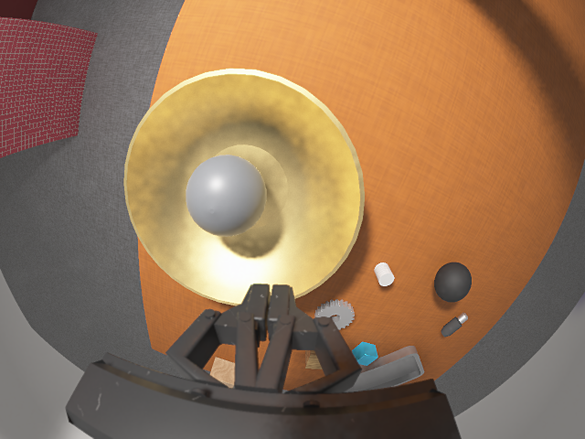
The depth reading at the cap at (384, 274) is 0.196 m.
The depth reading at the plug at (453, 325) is 0.238 m.
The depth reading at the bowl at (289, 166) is 0.174 m.
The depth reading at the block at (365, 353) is 0.245 m.
